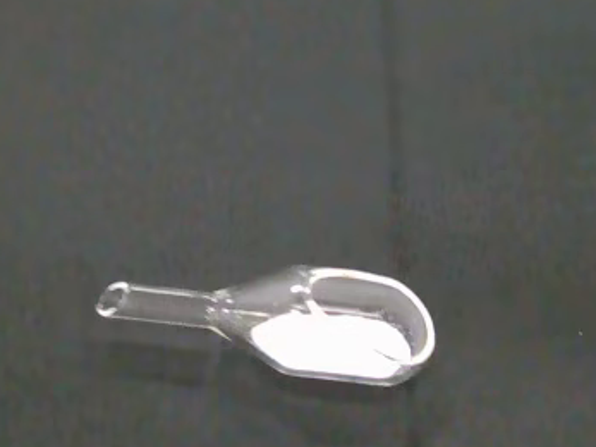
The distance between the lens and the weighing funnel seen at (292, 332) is 33 cm.
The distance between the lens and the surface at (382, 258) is 37 cm.
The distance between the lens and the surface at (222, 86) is 41 cm.
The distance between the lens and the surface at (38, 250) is 35 cm.
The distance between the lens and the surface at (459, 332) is 35 cm.
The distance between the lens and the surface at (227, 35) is 43 cm.
